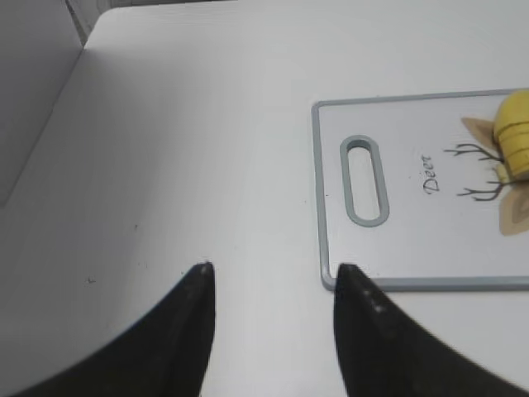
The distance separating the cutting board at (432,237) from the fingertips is 0.283 meters.
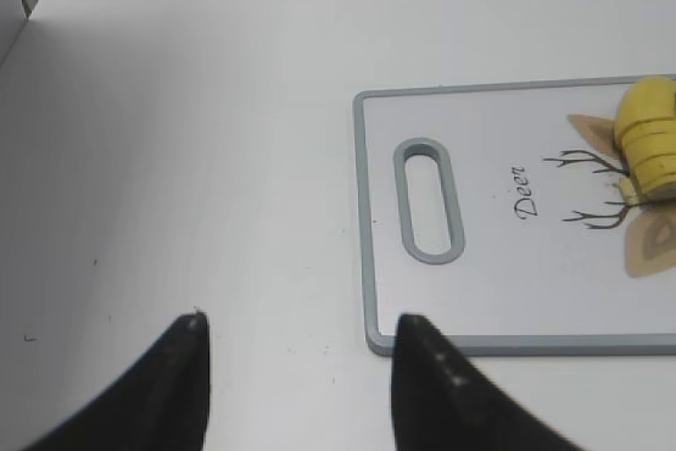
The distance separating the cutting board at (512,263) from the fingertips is 0.289 meters.
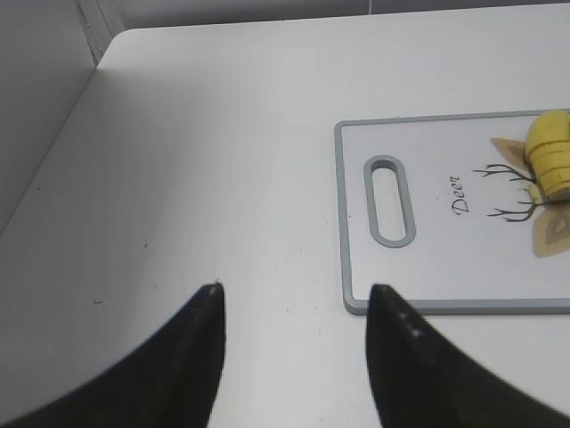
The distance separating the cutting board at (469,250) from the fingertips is 0.294 meters.
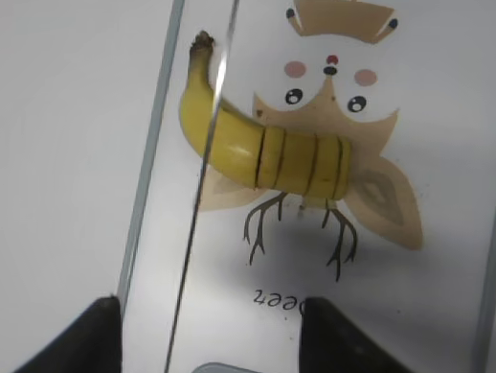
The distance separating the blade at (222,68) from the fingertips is 0.236 meters.
